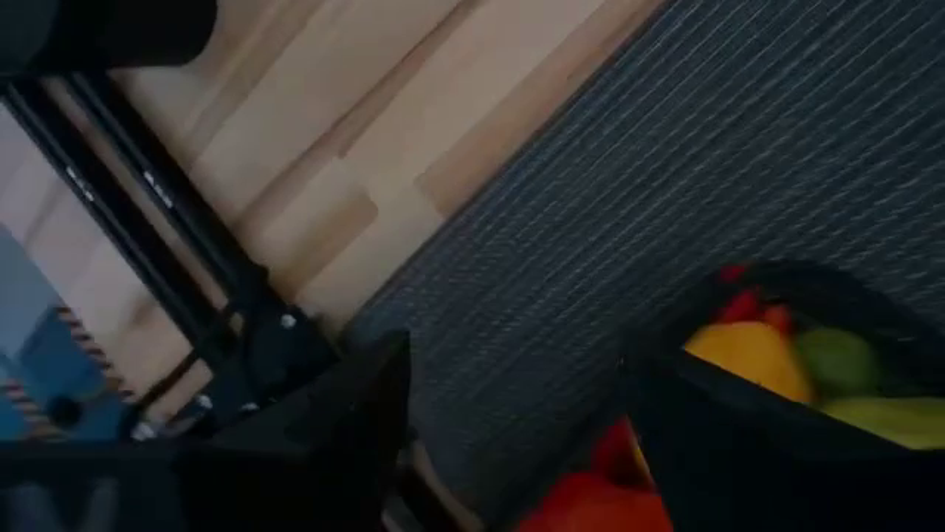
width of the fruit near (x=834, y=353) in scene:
3 cm
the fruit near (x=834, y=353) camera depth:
19 cm
